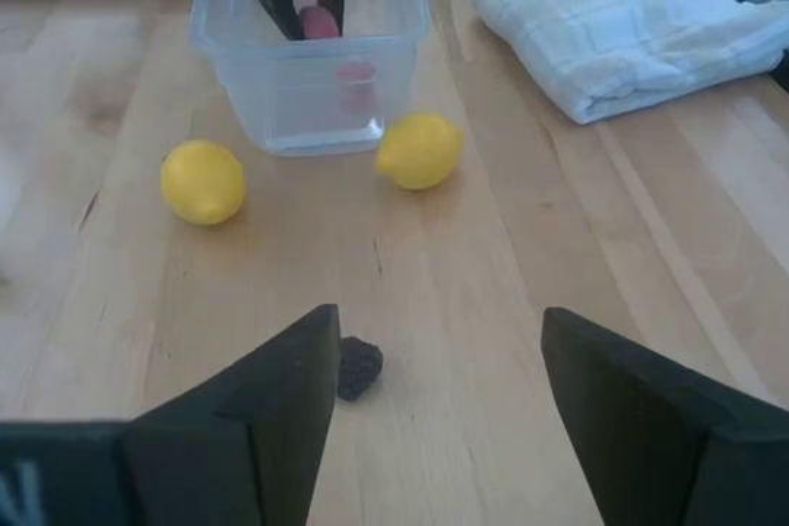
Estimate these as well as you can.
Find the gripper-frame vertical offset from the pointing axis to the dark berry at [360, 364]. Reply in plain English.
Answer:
On the wrist cam picture, the dark berry at [360, 364] is away from where the fingers aim, vertically, by 59 millimetres down.
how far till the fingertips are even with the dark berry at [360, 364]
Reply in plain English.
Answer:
The approach depth from the fingertips to the dark berry at [360, 364] is about 83 millimetres.
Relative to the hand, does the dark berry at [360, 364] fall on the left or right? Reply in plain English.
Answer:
To grasp the dark berry at [360, 364], the jaws have to slide left.
